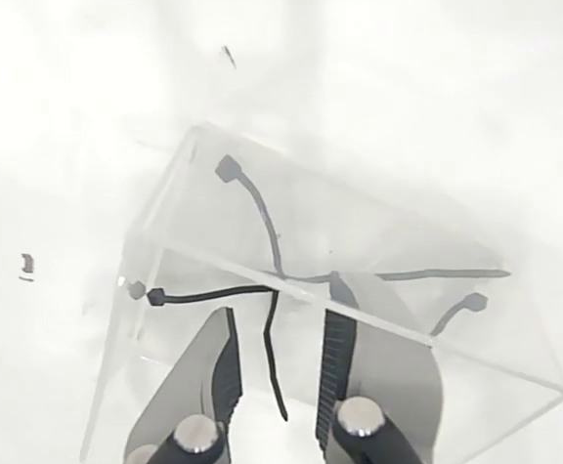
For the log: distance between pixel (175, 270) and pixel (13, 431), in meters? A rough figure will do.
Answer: I'd say 0.14m.
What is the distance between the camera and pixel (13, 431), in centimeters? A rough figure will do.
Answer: Its depth is about 20cm.
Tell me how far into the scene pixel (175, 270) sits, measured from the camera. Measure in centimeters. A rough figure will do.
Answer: Somewhere near 13cm.
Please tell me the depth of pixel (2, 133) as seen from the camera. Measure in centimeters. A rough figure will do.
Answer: Somewhere near 11cm.
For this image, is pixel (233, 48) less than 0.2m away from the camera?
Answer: Yes.
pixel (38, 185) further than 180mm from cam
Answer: No.
